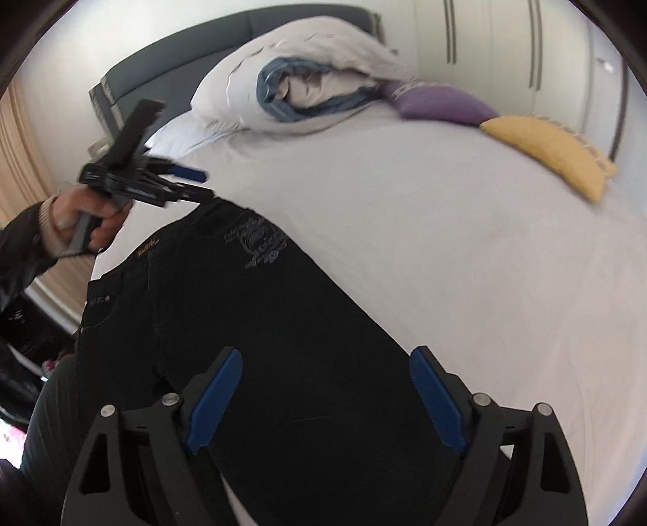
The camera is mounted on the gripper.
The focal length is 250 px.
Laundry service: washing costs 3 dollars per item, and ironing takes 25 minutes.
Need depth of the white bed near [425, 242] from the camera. roughly 27 cm
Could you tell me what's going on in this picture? A person holding a gripper device is at a bed where a pair of black trousers is laid out, with a rolled duvet and cushions further back.
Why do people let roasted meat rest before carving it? Resting helps the meat hold on to its juices when it is cut.
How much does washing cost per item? Washing costs 3 dollars per item.
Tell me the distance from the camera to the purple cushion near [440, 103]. roughly 51 cm
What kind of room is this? A bedroom
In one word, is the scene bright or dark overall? Bright
